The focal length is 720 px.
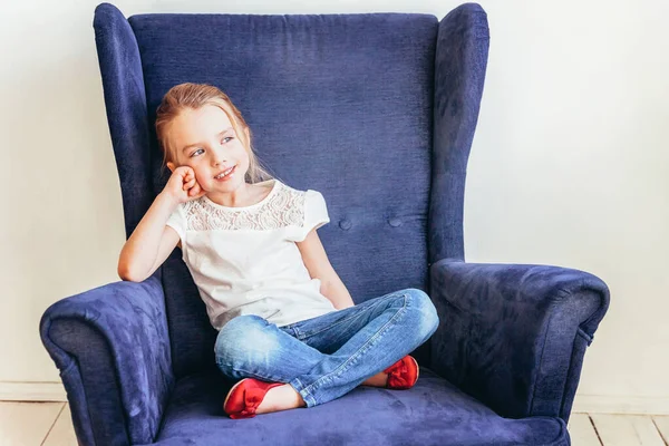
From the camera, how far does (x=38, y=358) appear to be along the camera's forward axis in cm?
215

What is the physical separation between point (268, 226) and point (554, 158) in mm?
866

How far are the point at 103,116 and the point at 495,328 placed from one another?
3.99 ft

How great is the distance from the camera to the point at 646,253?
2025mm

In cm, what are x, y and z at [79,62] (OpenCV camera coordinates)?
(-69, -44, 195)

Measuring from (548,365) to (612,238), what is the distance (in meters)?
0.84

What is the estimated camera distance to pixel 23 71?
196cm

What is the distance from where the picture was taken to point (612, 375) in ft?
6.89

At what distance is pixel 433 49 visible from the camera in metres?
1.78

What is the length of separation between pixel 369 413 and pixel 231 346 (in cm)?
29

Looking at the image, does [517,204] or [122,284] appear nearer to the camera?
[122,284]

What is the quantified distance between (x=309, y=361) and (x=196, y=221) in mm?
430

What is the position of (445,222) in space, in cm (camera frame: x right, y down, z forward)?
(27, 0, 175)

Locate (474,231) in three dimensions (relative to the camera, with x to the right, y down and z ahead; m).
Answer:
(0.40, 0.02, 2.05)

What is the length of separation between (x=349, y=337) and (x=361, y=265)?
0.26 metres

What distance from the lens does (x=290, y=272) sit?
1.62m

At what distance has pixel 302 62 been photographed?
1747 mm

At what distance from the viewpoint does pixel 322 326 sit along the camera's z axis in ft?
5.04

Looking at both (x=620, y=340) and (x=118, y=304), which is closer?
(x=118, y=304)

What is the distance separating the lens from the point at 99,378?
1.23 m

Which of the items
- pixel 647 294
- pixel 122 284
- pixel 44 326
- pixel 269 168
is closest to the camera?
pixel 44 326

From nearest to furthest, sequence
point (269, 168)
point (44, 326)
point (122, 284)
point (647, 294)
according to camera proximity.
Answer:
point (44, 326)
point (122, 284)
point (269, 168)
point (647, 294)
